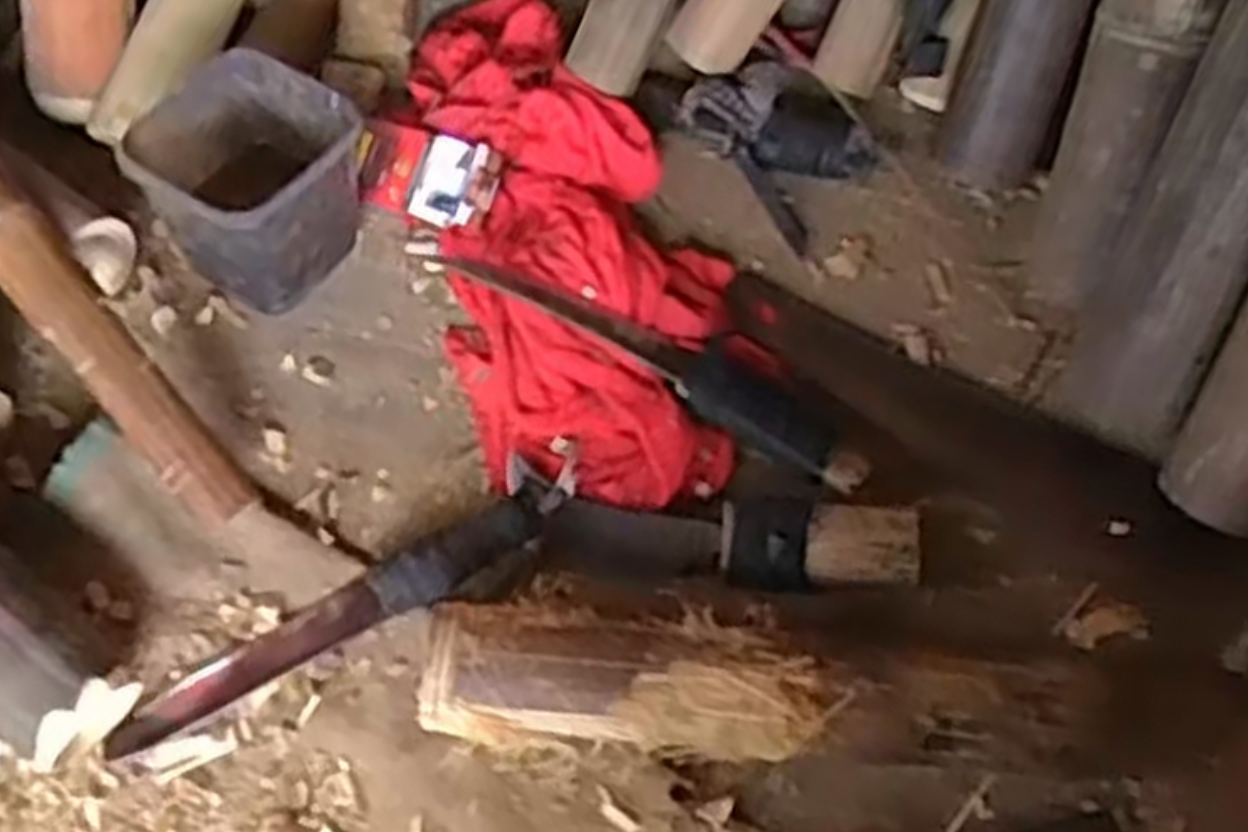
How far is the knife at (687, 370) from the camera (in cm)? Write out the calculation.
Edge pixels: (433, 240), (858, 489)
True span across the line of sight: about 31.2 cm
Apparent span = sqrt((858 - 433)^2 + (489 - 240)^2) = 493 px
Focal length: about 1320 px
Depth = focal length * true span / apparent span = 1320 * 31.2 / 493 = 83.5 cm
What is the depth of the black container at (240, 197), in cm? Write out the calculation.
Edge pixels: (181, 81), (341, 263)
True span across the line of sight: about 15.4 cm
Apparent span = sqrt((341 - 181)^2 + (263 - 81)^2) = 242 px
Depth = focal length * true span / apparent span = 1320 * 15.4 / 242 = 84.0 cm
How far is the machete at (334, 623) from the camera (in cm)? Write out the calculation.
Edge pixels: (102, 750), (565, 498)
True span across the line of sight: about 29.3 cm
Apparent span = sqrt((565 - 102)^2 + (750 - 498)^2) = 527 px
Depth = focal length * true span / apparent span = 1320 * 29.3 / 527 = 73.4 cm
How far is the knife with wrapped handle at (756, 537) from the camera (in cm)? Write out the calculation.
Edge pixels: (548, 527), (921, 554)
True span across the line of sight: about 21.5 cm
Apparent span = sqrt((921 - 548)^2 + (554 - 527)^2) = 374 px
Depth = focal length * true span / apparent span = 1320 * 21.5 / 374 = 75.9 cm
